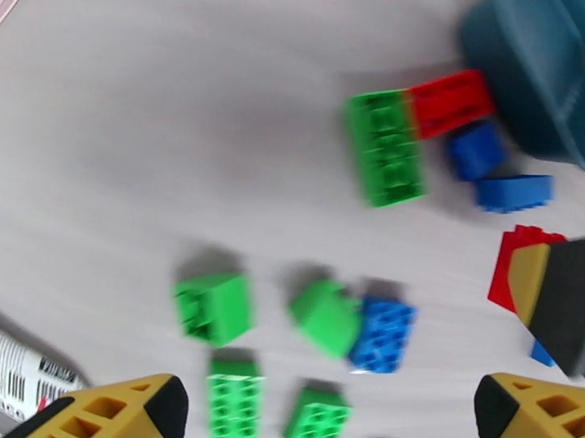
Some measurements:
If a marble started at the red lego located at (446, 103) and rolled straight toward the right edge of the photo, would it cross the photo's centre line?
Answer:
no
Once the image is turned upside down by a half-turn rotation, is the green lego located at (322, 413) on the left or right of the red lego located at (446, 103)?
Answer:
right
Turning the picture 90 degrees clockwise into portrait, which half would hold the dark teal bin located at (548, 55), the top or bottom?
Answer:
bottom
